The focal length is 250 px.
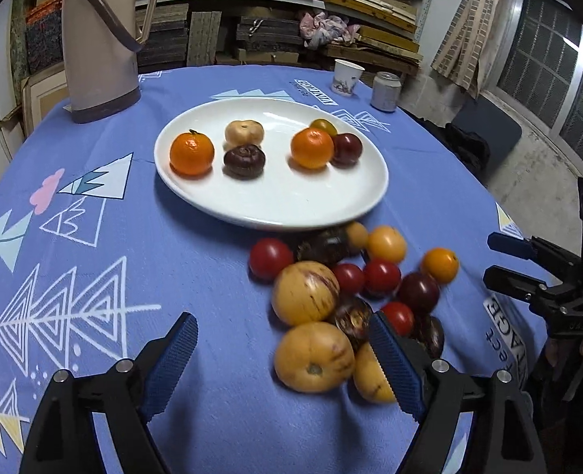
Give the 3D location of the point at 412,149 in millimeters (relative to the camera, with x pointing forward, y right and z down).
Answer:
(399, 221, -160)

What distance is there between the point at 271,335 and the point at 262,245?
6.3 centimetres

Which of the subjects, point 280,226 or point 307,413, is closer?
point 307,413

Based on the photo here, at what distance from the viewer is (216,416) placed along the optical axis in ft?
0.38

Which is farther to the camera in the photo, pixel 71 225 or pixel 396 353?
pixel 71 225

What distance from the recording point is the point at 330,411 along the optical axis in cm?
13.0

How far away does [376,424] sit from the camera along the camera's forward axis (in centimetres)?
12.5

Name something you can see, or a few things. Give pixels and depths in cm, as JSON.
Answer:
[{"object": "tabletop", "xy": [201, 279], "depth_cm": 17.5}, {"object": "white plate", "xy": [282, 211], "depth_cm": 22.5}]

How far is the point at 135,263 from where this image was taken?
0.17 metres

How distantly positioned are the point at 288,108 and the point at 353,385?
352 mm

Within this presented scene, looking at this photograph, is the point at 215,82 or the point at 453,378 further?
the point at 215,82

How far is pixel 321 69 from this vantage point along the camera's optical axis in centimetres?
127.8

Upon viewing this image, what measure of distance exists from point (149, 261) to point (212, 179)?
0.10 m

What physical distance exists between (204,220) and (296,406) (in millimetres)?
165

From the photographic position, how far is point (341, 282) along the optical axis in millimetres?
171

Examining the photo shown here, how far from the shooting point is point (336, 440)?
11.7cm

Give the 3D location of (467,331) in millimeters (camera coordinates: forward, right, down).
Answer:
(182, 169, 87)

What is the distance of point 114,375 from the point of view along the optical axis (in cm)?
5.7
